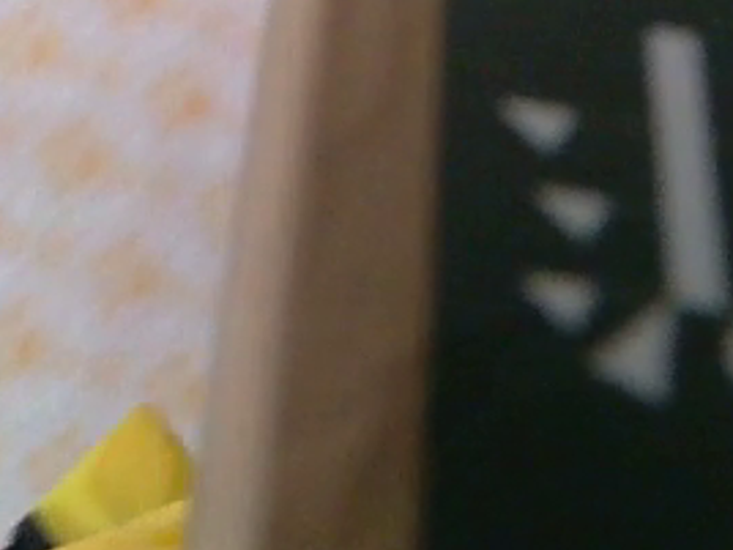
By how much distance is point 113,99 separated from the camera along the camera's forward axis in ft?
2.66

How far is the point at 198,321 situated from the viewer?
32.28 inches

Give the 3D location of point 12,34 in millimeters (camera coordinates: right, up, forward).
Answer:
(-267, 181, 789)

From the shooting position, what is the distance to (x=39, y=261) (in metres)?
0.78

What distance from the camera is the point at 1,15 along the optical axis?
78.8cm

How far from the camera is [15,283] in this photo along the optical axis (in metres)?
0.77

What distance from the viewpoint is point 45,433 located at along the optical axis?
771 millimetres

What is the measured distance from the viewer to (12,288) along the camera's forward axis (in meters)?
0.77

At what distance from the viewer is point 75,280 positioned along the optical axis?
0.79 meters

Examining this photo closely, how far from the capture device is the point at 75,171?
797 mm

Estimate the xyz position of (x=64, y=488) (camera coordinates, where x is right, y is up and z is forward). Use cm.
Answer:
(-7.8, -5.4, 28.4)
